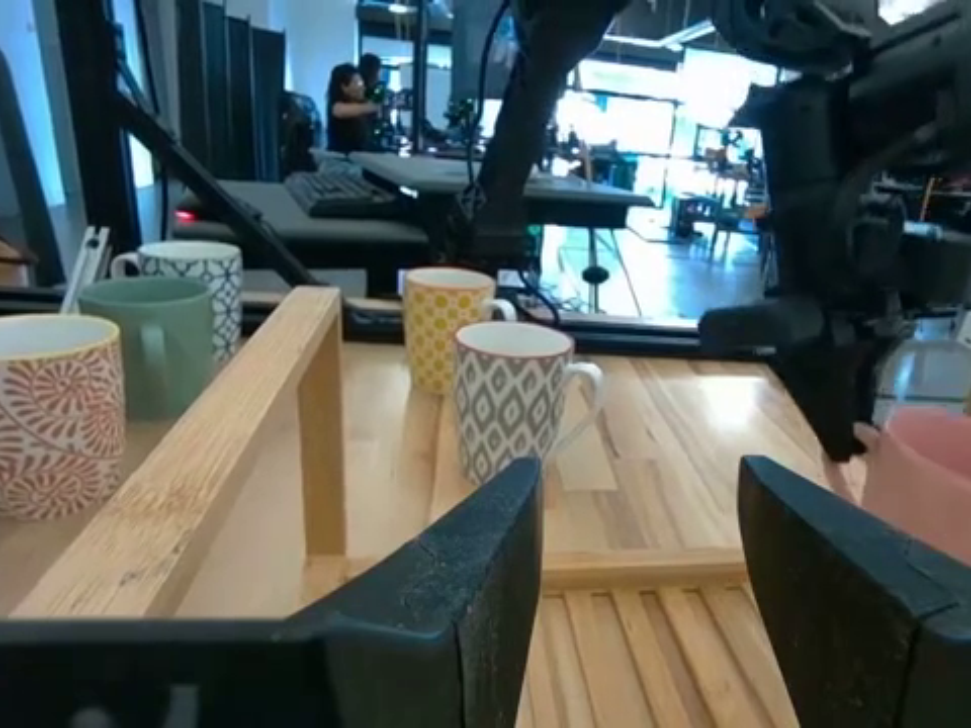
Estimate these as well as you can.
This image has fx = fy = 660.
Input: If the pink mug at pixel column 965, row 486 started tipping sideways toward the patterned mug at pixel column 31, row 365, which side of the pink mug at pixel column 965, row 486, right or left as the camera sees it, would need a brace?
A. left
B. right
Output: A.
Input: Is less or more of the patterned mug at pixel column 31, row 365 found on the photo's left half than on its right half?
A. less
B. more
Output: B.
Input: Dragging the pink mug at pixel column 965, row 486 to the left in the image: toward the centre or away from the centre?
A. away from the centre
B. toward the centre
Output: B.
